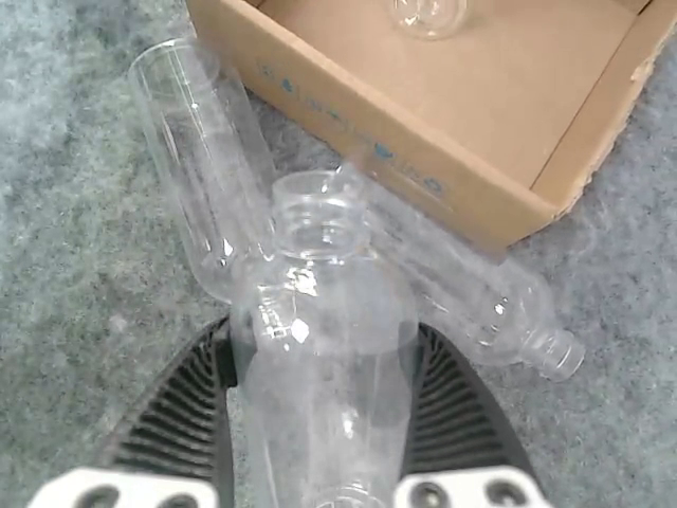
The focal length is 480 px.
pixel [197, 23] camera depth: 7.4 inches
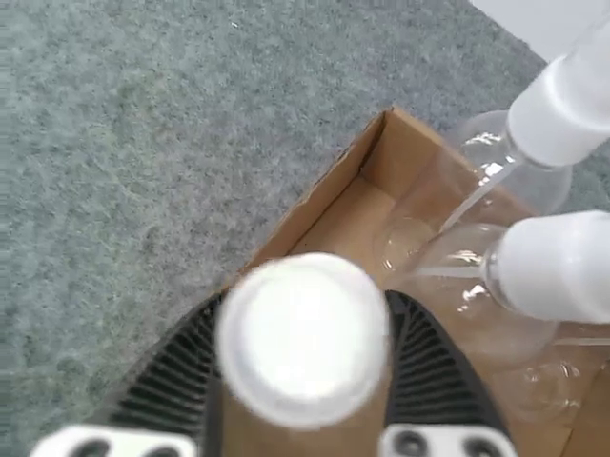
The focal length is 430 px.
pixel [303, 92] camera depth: 12.7 inches
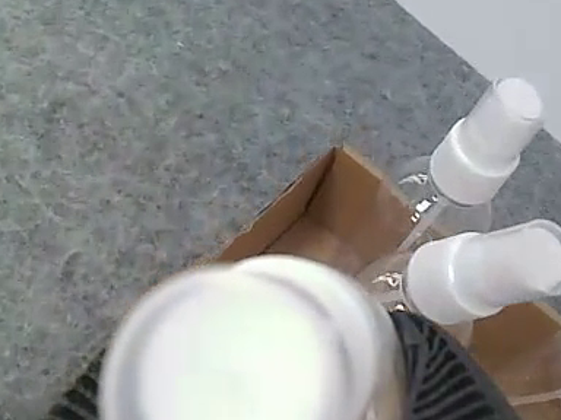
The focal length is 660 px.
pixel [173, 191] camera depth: 14.5 inches
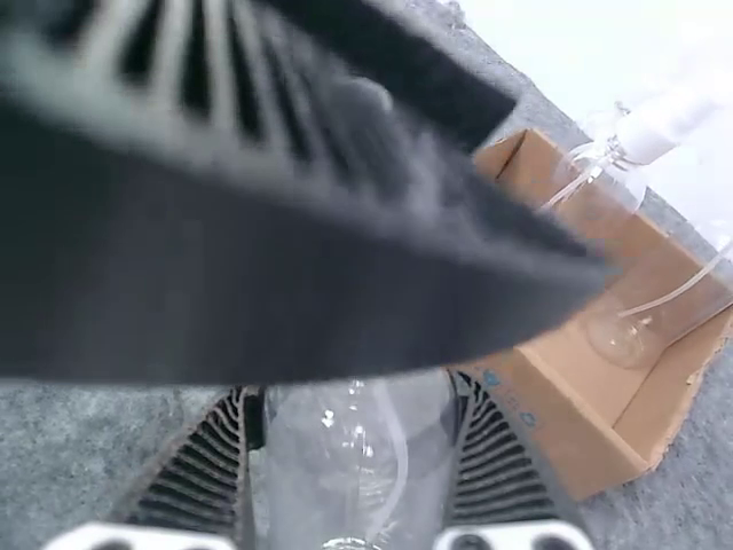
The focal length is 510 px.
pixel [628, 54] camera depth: 19.6 inches
